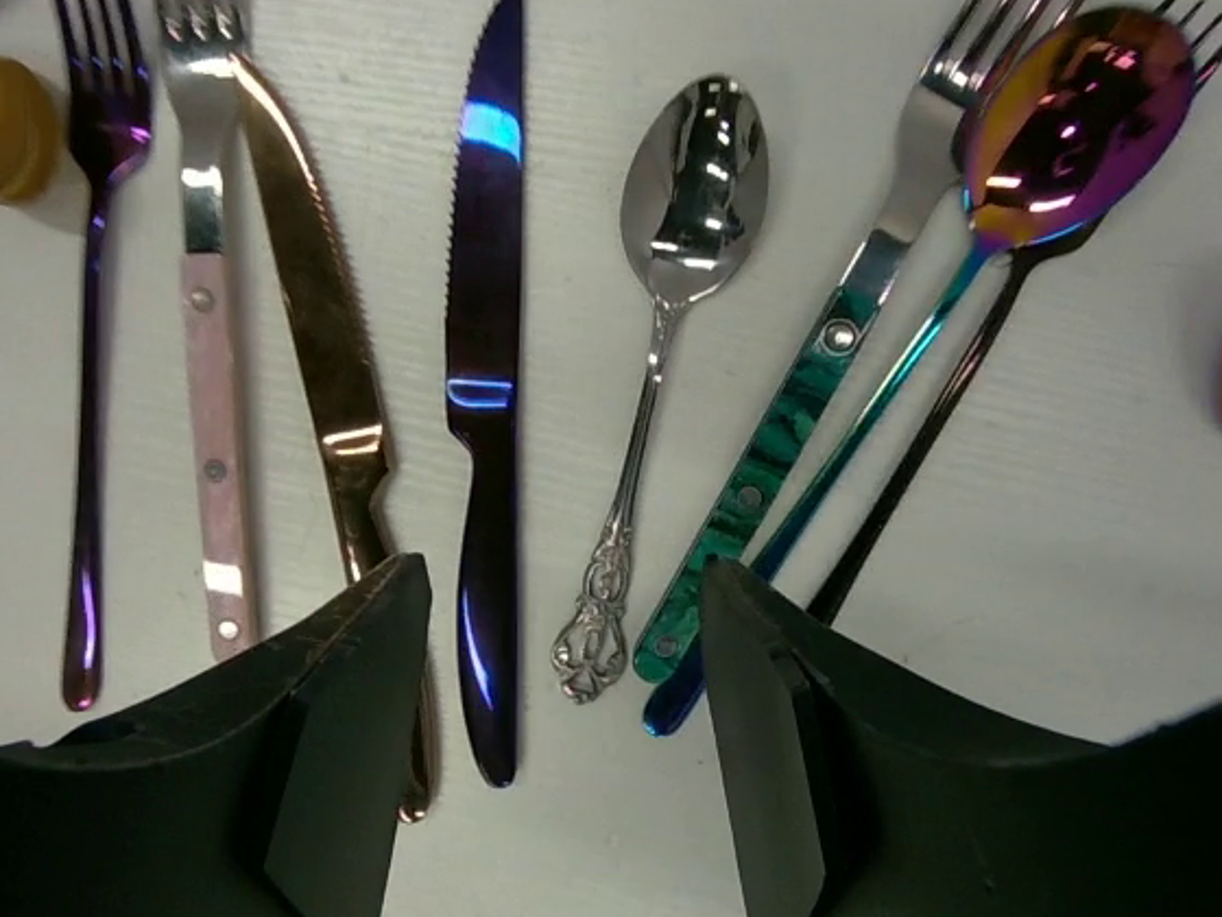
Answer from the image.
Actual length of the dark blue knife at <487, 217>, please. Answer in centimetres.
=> 20.1 cm
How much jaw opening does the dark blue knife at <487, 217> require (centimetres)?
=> 1.9 cm
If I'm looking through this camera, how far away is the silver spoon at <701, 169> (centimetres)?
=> 19.9 cm
